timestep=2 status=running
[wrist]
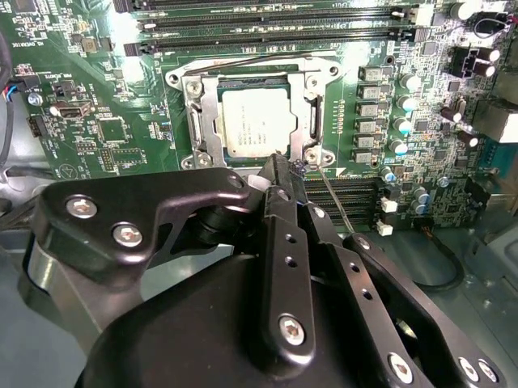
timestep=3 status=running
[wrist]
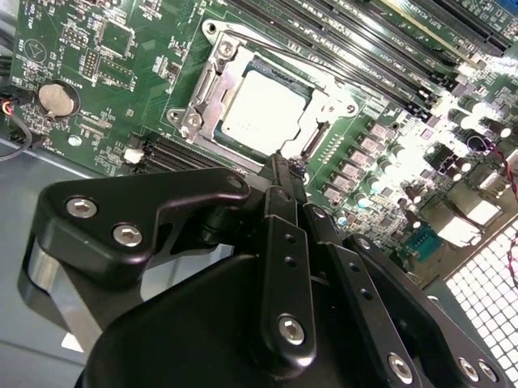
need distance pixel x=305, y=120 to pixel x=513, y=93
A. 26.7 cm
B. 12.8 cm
B
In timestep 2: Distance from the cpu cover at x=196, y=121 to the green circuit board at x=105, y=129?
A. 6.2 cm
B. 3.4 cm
A
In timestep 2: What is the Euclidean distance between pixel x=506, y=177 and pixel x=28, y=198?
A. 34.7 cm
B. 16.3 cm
A
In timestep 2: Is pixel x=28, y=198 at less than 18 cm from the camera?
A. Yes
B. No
B
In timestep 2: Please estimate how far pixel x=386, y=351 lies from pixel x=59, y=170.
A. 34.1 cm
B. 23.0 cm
B
